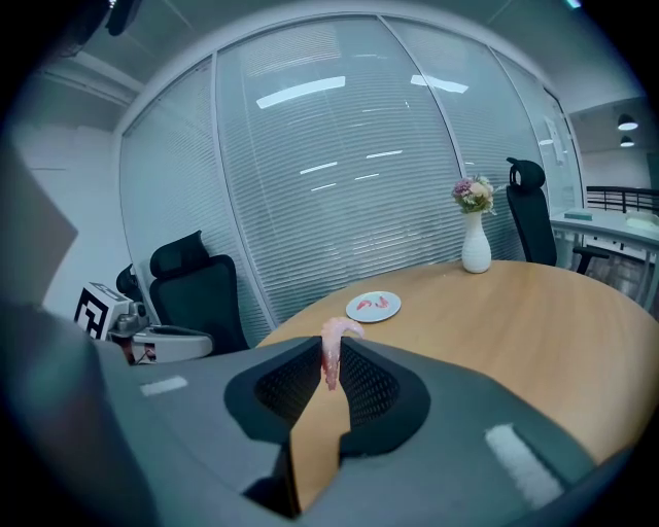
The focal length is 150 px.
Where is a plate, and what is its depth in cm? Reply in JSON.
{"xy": [374, 305], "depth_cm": 41.6}
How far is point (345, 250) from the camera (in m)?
0.66
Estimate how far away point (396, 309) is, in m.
0.37
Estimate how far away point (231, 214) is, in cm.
61.4
